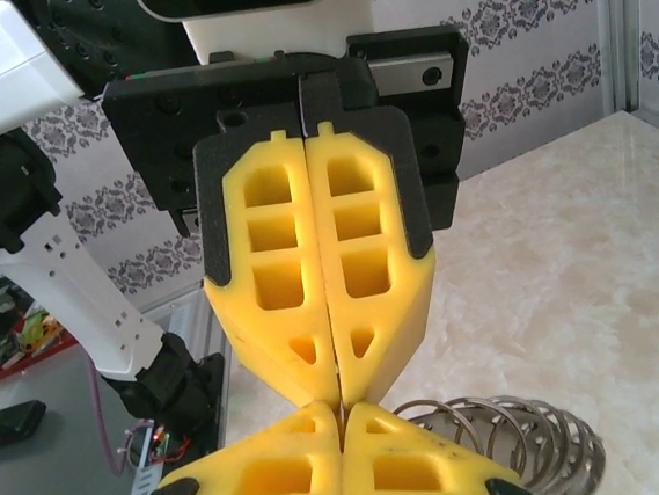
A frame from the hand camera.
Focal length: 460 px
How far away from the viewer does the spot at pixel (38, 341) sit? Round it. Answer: It's roughly 93 centimeters from the lens.
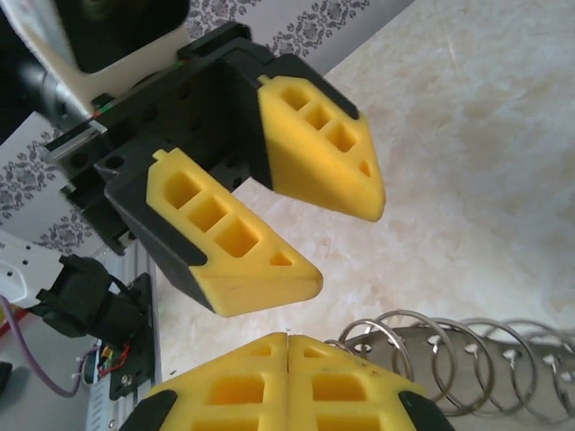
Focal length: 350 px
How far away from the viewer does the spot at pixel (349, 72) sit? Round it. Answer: It's roughly 65 centimeters from the lens.
